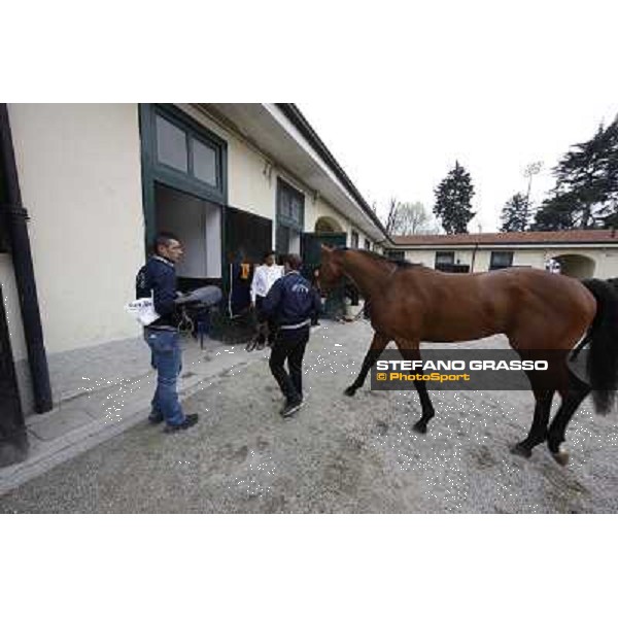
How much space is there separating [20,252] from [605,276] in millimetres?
25688

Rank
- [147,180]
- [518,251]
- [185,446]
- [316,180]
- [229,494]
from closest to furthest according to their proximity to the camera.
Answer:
[229,494], [185,446], [147,180], [316,180], [518,251]

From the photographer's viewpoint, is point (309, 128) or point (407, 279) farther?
point (309, 128)

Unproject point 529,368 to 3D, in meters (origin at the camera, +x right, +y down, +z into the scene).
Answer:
(1.86, 0.50, 2.40)

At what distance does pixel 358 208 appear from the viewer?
9570 millimetres

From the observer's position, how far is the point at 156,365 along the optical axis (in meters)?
2.24

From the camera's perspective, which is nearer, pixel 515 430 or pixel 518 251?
pixel 515 430

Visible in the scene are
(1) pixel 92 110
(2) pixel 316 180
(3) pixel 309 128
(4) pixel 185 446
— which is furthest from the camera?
(2) pixel 316 180

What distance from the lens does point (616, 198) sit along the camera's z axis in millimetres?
25344

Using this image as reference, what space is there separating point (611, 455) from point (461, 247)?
813 inches

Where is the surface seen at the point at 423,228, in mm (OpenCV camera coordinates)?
(16871, -11878, 41812)

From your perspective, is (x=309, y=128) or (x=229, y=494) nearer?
(x=229, y=494)

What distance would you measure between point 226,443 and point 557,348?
2791 millimetres

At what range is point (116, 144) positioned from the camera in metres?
2.84

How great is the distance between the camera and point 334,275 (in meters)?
3.08

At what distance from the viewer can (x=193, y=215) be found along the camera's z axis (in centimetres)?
493

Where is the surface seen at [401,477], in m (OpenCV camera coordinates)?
(0.64, 1.17, 1.98)

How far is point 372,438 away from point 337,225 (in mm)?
9242

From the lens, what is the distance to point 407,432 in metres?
2.55

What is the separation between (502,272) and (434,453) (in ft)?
5.58

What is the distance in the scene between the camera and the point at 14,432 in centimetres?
193

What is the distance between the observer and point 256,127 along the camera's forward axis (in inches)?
169

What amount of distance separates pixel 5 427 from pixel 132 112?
302 cm
